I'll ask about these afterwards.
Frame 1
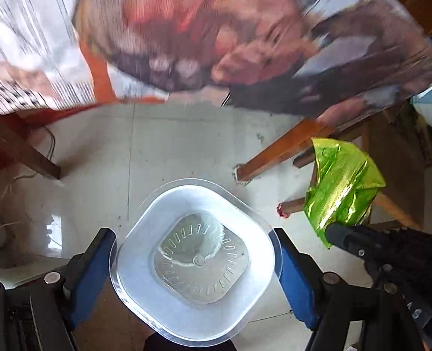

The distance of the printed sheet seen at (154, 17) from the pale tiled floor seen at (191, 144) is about 26.0in.
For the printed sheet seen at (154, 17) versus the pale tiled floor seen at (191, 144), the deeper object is the pale tiled floor.
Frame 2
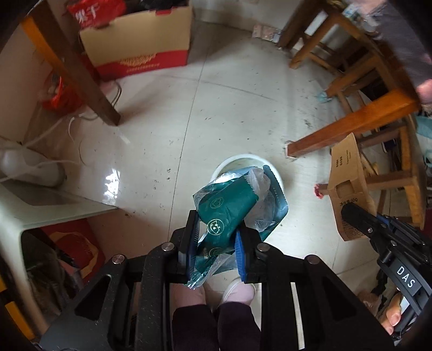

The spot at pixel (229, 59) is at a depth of 23.2in.
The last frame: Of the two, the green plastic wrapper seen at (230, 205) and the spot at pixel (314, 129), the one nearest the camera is the green plastic wrapper seen at (230, 205).
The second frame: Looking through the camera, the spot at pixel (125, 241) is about 16.9in away.
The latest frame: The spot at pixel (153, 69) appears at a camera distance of 20.5in.
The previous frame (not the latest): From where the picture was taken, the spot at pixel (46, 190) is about 24.0in away.
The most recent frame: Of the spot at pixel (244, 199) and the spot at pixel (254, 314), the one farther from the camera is the spot at pixel (254, 314).
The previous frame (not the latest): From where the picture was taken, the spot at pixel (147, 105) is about 31.0in away.
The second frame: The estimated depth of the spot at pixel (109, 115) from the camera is 16.5in.
